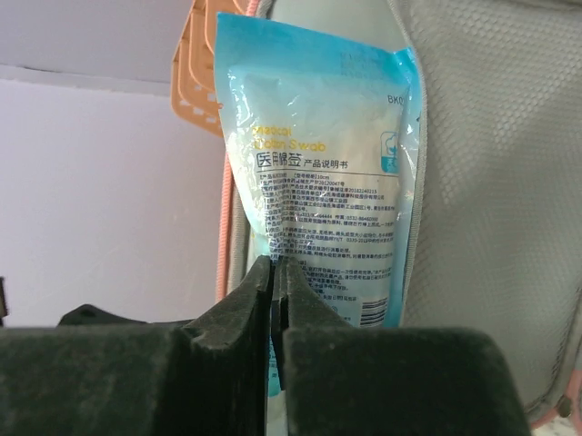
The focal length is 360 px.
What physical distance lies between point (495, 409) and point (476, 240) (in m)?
0.17

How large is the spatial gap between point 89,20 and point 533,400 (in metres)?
0.67

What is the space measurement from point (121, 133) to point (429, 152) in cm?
58.1

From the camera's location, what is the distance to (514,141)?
17.4 centimetres

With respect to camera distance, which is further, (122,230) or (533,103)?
(122,230)

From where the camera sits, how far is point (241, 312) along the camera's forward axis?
0.09 m

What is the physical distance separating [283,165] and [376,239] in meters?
0.05

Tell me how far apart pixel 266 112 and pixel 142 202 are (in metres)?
0.51

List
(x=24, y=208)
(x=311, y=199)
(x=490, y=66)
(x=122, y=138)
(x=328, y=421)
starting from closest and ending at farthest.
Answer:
(x=328, y=421) → (x=311, y=199) → (x=490, y=66) → (x=24, y=208) → (x=122, y=138)

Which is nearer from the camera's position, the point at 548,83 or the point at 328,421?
the point at 328,421

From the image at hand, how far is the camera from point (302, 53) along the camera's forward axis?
129 millimetres

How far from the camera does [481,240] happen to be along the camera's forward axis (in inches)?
7.30

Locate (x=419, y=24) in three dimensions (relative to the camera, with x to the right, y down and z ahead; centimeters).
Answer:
(5.5, -8.4, 15.2)

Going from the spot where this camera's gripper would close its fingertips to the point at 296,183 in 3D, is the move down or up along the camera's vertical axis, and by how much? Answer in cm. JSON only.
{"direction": "up", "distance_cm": 3.2}

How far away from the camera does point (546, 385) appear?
0.764ft

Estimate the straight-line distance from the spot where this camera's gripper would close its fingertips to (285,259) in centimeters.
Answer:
1.4

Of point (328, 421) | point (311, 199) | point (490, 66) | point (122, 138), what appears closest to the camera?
point (328, 421)

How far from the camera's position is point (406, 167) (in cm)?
14.7

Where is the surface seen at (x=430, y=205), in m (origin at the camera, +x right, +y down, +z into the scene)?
(0.064, -0.006, 0.166)

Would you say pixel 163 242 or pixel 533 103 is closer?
pixel 533 103

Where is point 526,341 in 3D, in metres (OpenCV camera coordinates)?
(0.145, 0.075, 0.219)

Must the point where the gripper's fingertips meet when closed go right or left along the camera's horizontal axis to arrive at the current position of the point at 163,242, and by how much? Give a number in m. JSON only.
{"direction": "left", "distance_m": 0.202}

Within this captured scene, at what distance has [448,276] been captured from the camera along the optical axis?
0.18m

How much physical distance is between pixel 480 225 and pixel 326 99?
109 mm

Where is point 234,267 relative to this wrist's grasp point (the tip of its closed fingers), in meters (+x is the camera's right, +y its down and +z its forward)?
(-0.018, 0.002, 0.002)

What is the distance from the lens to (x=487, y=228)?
0.18 metres

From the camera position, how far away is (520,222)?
0.19 m
